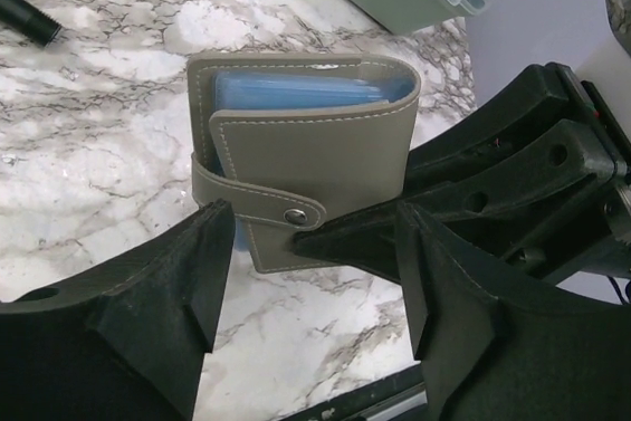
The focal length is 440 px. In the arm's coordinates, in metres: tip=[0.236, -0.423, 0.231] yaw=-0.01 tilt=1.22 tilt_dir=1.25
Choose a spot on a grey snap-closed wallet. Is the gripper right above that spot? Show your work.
Grey snap-closed wallet: pixel (300, 169)
Going straight down, the gripper lands at: (264, 220)
Offset right in the image ≈ 0.000 m
Offset up in the image ≈ 0.017 m
Image right, in the arm's axes = (cos(yaw), sin(yaw)) = (cos(-0.01), sin(-0.01)) = (1.000, -0.010)
Image up, in the arm's axes = (-sin(yaw), cos(yaw)) = (0.010, 1.000)
Move = offset right × image right + offset up × image up = 0.000 × (1.000, -0.010) + 0.017 × (0.010, 1.000) = (0.000, 0.017) m
New position = tip + move = (0.236, -0.423) + (0.000, 0.017) = (0.236, -0.406) m
Length of the move = √(0.000² + 0.017²) = 0.017 m
Lined up (within 0.02 m)? 0.017 < 0.02, so yes
